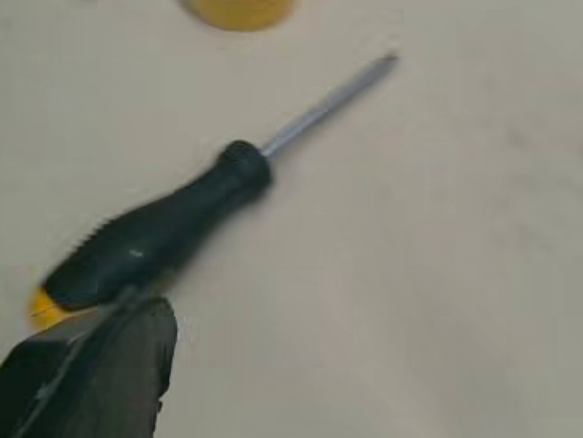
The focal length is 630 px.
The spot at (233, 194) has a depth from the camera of 20.5 cm.
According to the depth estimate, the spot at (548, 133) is 23.3 cm from the camera.
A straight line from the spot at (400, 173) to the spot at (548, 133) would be 6.3 cm long.
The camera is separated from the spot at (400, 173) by 22.3 cm.
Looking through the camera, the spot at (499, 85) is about 24.2 cm away.
